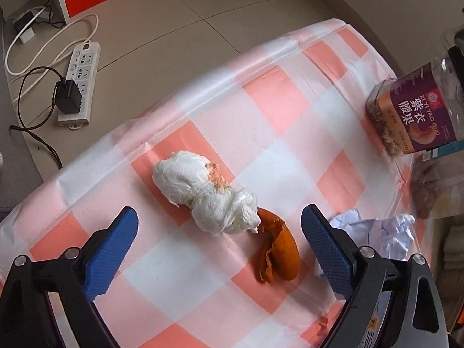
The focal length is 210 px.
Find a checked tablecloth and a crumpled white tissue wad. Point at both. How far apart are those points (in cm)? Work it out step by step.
Checked tablecloth: at (275, 102), depth ≈ 18.7 cm
Crumpled white tissue wad: at (203, 192), depth ≈ 11.7 cm
Gap across the image ≈ 9.1 cm
Depth gap = 18.7 − 11.7 = 7.0 cm
Straight-line distance = √(gap across the image² + depth gap²) = √(9.1² + 7.0²) = 11.5 cm
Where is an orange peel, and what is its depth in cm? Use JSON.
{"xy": [275, 253], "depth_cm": 13.6}
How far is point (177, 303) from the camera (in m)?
0.123
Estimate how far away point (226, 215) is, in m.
0.111
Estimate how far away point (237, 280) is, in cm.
13.9
